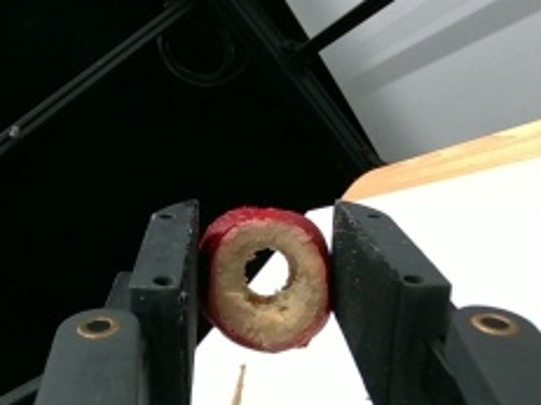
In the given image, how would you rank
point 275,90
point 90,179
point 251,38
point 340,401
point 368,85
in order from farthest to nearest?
1. point 368,85
2. point 275,90
3. point 251,38
4. point 90,179
5. point 340,401

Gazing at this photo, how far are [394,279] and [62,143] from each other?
4.276 ft

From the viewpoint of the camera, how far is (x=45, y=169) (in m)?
1.217

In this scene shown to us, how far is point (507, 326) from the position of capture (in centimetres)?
7.2

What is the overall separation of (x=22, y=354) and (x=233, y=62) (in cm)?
98.8

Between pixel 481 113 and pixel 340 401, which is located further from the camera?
pixel 481 113

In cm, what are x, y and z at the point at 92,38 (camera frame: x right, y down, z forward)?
(-47.2, -43.5, 131.7)

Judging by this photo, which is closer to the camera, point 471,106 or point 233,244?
point 233,244

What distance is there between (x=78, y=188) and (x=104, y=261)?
0.197 metres

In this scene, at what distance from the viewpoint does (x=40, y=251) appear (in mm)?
1193

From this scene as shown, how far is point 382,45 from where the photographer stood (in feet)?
5.452

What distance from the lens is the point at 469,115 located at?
1636mm

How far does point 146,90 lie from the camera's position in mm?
1395

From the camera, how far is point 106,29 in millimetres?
1340

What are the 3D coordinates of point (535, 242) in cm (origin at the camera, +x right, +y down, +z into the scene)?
(15.7, 2.4, 31.9)

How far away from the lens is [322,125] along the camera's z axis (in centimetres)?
156.6

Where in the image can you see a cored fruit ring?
(265, 279)

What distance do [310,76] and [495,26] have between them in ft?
1.686
